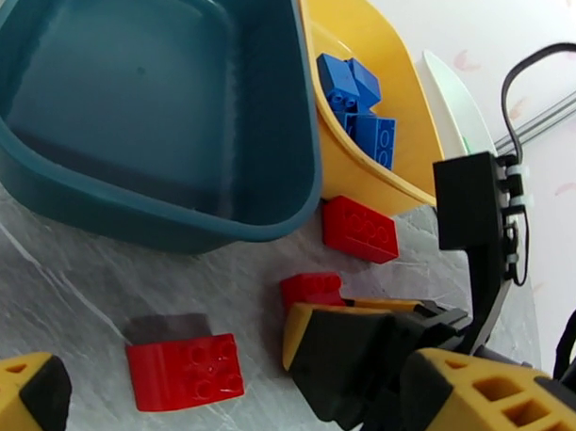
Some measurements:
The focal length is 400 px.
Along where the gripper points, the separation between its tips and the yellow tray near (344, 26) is 37 cm.
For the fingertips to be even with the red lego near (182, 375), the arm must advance 4 cm.
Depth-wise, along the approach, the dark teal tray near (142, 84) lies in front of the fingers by 18 cm.
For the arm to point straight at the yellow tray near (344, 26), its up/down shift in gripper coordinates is 5 cm up.
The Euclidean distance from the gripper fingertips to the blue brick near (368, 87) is 31 cm.
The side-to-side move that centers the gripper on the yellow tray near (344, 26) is 11 cm right.
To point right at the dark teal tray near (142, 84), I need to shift 6 cm left and 3 cm up.
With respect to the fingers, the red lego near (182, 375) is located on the left.
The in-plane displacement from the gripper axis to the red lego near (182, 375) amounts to 3 cm left and 6 cm down.
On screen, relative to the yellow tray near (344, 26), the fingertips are lower.
